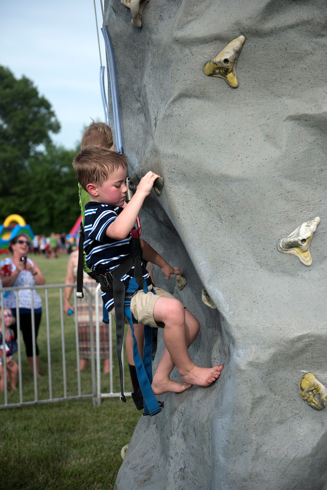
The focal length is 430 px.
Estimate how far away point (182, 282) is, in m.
2.799
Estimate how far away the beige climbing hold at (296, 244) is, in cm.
203.7
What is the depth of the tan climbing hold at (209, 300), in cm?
219.1
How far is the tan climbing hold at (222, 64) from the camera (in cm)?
207.0
